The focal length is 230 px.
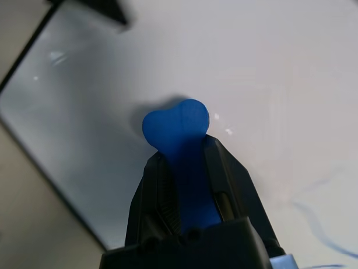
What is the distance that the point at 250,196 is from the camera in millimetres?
88

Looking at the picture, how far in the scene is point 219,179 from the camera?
0.304 ft

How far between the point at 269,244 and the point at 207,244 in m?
0.020

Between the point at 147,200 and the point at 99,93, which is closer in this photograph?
the point at 147,200

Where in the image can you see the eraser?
(180, 145)

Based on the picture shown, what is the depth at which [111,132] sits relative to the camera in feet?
0.545

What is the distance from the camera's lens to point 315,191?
0.154 m

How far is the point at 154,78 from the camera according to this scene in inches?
6.00

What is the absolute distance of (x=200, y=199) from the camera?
130 mm

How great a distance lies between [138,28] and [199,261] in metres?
0.138

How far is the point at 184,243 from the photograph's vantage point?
0.225 feet

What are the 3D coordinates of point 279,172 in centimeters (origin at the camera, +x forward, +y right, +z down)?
(15.4, 6.8, 2.6)

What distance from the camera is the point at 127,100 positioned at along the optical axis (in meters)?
0.159

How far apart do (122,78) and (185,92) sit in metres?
0.045

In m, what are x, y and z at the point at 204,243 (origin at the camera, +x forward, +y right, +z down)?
(0.066, 0.007, 0.031)

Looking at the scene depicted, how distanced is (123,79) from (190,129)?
0.206 feet

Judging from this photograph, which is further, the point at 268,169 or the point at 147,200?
the point at 268,169

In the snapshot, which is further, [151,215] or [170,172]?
[170,172]
